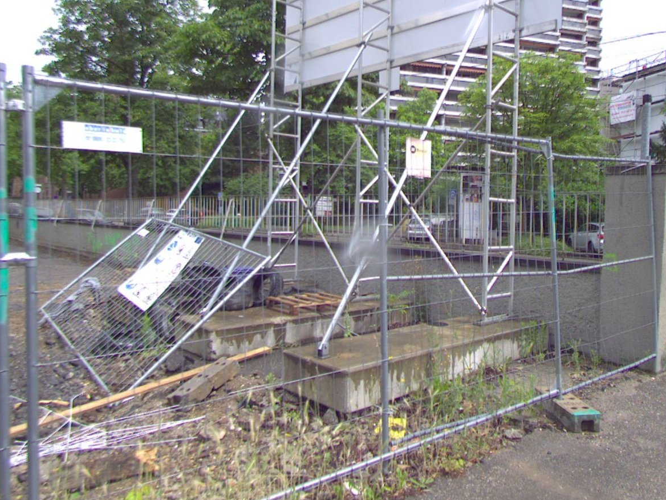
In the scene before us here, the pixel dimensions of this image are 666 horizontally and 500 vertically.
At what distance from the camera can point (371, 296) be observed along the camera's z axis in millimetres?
7263

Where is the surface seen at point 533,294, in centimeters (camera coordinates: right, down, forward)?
(230, 49, 637)

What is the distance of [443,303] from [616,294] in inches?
90.9

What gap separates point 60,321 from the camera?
749 centimetres

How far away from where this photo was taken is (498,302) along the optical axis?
6725mm

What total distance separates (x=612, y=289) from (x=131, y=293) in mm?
5313

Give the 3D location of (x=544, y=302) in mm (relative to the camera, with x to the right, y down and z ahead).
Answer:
(2384, 569, 6249)

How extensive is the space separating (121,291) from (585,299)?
527 centimetres

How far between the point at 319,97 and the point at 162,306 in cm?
1004

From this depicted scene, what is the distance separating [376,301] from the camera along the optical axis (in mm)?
7354

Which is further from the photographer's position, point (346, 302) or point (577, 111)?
point (577, 111)

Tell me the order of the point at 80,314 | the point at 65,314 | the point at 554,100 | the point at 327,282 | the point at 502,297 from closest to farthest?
the point at 502,297 → the point at 80,314 → the point at 65,314 → the point at 327,282 → the point at 554,100

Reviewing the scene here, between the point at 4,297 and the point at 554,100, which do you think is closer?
the point at 4,297

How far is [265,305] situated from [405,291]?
2.04 metres

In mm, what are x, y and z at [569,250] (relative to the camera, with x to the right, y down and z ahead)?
(2619, 9, 6091)

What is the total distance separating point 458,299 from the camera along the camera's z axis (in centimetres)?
714

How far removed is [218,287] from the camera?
258 inches

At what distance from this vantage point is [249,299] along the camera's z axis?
672cm

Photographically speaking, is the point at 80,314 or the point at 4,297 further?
the point at 4,297

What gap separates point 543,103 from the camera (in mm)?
28759

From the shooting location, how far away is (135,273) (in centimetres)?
712

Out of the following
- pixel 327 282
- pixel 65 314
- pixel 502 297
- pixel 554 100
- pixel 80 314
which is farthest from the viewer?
pixel 554 100

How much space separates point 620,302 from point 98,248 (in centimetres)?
1558
